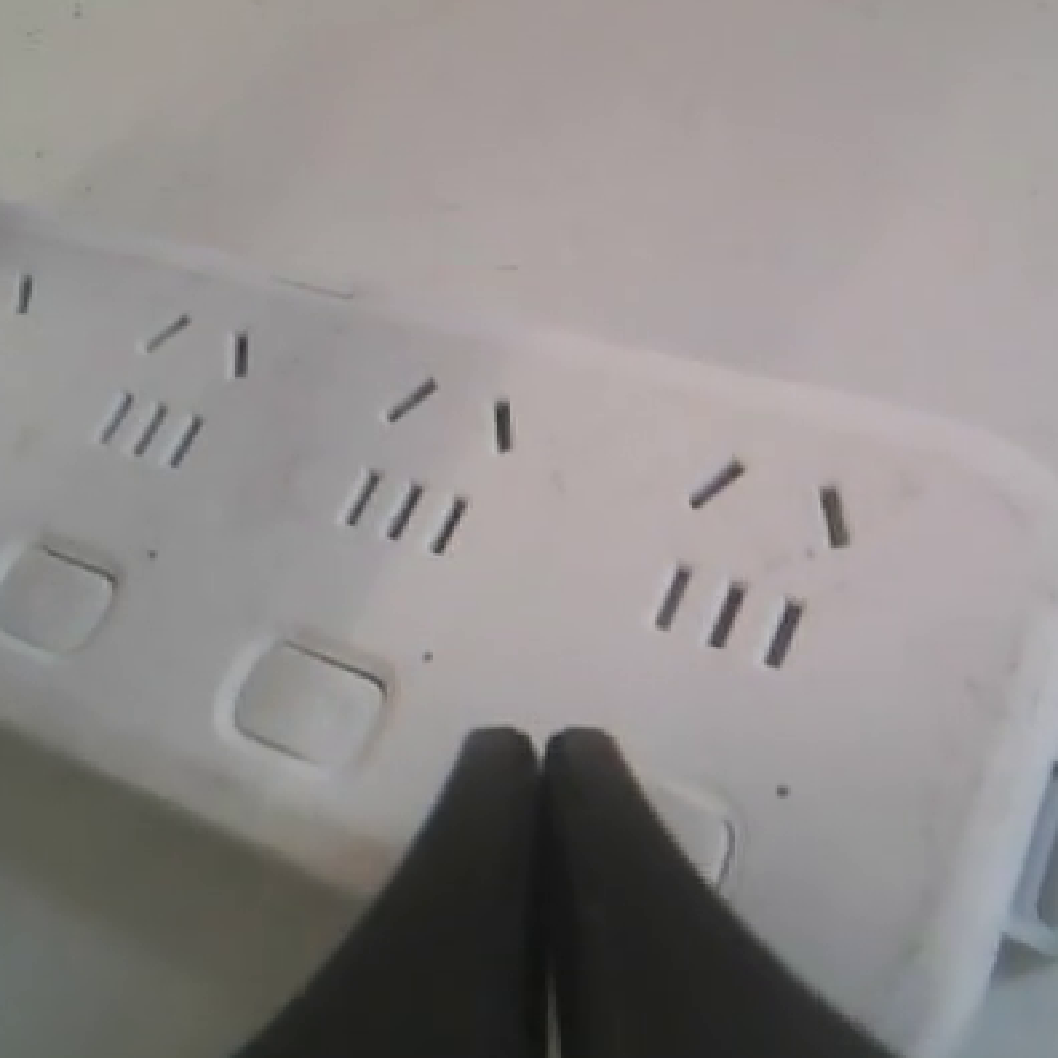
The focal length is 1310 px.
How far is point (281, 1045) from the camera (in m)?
0.070
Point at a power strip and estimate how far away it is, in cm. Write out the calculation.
Position in the image: (241, 535)
Edge pixels: (250, 840), (406, 318)
Size in pixels = √((406 − 250)² + (840 − 318)²) = 545 px
True size ≈ 6.3 cm
Depth = focal length × true size / size in pixels = 1310 × 6.3 / 545 = 15.1 cm
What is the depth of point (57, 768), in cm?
18.6
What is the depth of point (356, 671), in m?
0.136
